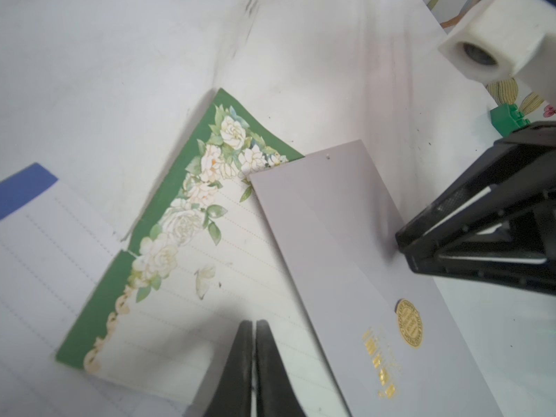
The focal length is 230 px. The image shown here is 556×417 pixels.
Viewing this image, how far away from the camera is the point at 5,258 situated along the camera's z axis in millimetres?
65

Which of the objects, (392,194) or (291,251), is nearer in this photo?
(291,251)

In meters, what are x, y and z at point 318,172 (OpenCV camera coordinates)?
(0.025, -0.021, 0.148)

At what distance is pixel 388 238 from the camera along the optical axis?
0.545ft

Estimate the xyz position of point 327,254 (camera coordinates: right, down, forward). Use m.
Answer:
(0.026, 0.024, 0.133)

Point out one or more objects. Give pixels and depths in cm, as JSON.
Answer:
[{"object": "envelope", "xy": [340, 234], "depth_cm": 14.3}, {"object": "green block", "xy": [508, 120], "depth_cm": 35.5}, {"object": "green-bordered floral letter paper", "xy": [177, 252], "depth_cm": 9.3}]

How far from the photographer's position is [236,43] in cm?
14.3

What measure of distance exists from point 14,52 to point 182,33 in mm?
74

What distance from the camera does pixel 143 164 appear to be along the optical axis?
0.309 ft

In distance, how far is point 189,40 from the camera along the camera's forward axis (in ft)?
0.410

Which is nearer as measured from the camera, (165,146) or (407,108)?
(165,146)

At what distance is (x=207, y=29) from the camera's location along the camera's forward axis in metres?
0.134

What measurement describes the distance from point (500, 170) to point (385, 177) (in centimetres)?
6.1

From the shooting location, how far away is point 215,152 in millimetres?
114

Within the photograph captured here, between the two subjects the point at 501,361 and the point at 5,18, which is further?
the point at 501,361

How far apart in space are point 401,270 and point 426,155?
122 millimetres

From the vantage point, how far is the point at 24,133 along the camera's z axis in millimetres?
75

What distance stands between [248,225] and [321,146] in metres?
0.077
